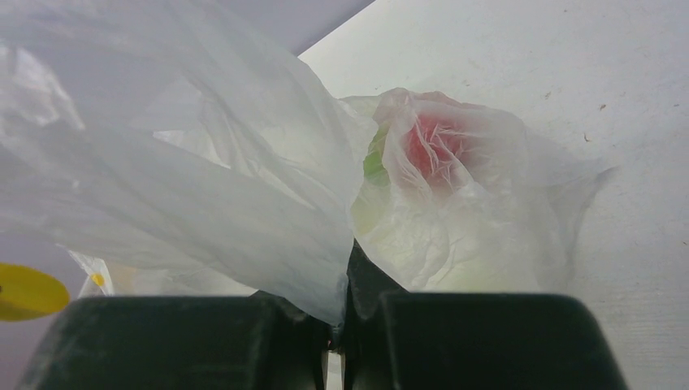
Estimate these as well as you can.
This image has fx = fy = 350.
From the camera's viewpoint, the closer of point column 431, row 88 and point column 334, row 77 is point column 431, row 88.
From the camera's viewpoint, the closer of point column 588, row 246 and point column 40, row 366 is point column 40, row 366.
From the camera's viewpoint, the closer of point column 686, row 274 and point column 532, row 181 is point column 686, row 274.
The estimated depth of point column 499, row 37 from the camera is 38cm.
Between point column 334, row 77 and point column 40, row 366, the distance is 58cm.
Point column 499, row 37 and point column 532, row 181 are 18cm apart.
